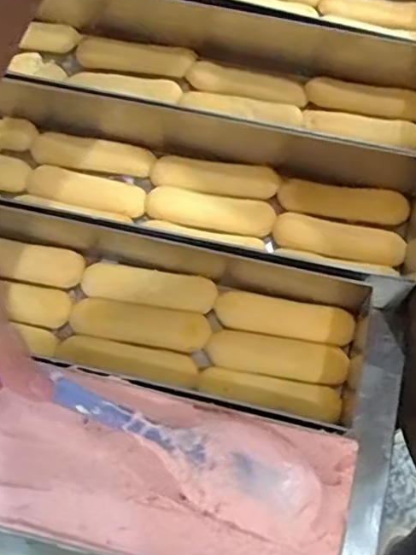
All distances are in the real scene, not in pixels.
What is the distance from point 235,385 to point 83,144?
0.234m

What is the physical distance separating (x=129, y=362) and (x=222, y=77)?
258mm

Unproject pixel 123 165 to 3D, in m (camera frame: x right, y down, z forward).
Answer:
(-0.069, -0.092, 0.519)

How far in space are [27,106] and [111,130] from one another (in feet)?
0.226

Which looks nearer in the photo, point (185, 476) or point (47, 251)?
point (185, 476)

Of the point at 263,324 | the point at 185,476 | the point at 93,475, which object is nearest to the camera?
the point at 185,476

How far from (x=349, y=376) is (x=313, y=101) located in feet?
0.788

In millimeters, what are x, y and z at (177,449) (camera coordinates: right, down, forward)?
(-17, 97, 351)

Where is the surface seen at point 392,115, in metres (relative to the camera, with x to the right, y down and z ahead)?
(0.155, -0.136, 0.525)

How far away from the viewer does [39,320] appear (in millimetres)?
472

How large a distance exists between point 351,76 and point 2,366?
0.391 m

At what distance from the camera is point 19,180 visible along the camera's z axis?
514mm

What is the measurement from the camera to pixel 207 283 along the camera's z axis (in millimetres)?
475

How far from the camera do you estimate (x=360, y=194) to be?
501 mm

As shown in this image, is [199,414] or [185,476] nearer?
[185,476]

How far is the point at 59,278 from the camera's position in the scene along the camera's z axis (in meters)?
0.481

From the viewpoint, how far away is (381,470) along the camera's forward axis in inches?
17.09

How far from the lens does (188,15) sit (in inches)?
21.49

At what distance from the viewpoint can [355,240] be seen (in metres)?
0.489

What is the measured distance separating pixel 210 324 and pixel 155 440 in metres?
0.127

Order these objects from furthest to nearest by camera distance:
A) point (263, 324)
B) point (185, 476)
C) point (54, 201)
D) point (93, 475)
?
point (54, 201) → point (263, 324) → point (93, 475) → point (185, 476)

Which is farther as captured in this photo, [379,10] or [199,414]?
[379,10]

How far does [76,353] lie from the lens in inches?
18.20
